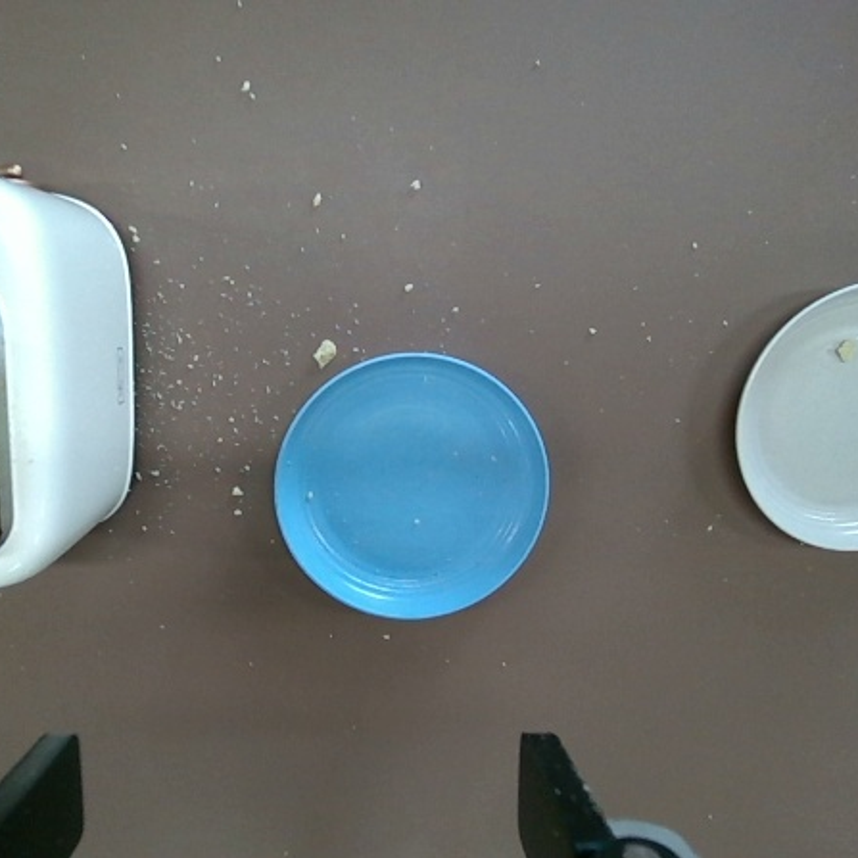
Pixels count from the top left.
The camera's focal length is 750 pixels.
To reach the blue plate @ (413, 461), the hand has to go right.
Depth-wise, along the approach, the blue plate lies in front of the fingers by 39.1 cm.
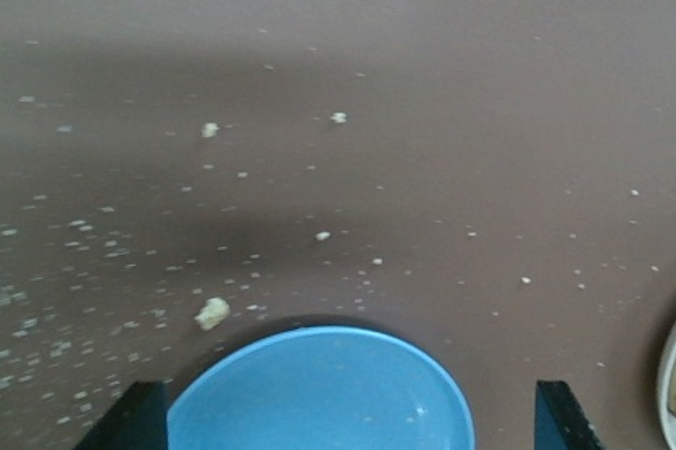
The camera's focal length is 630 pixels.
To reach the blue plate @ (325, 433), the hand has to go left.
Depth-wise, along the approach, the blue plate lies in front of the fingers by 20.9 cm.
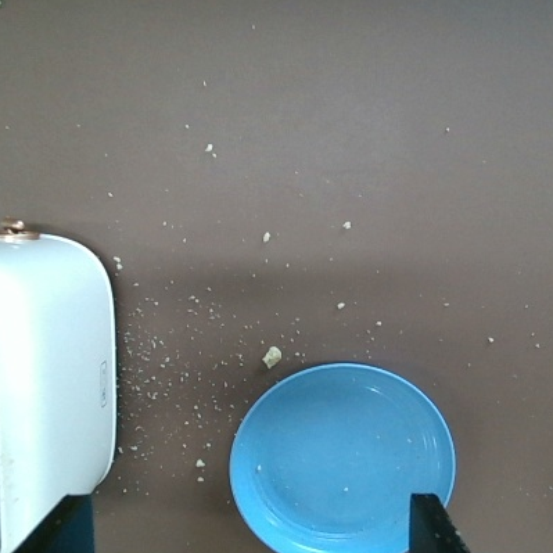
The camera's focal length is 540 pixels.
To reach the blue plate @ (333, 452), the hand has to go right.
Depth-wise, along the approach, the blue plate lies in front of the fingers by 31.7 cm.
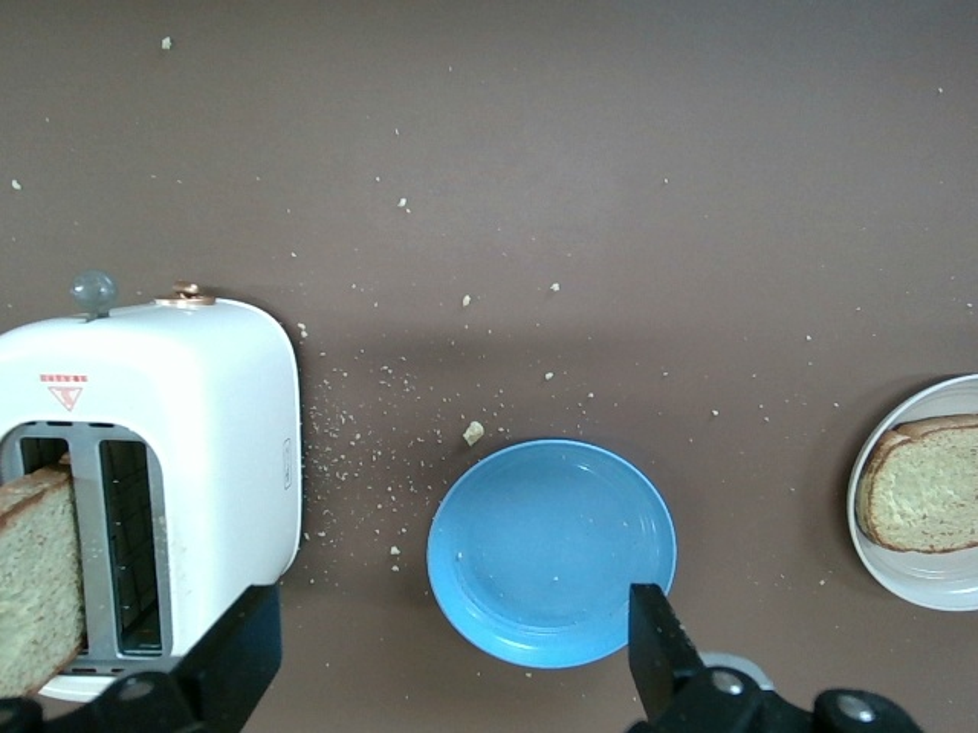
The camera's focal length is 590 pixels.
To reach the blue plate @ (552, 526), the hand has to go right.
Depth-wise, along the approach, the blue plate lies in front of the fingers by 31.4 cm.
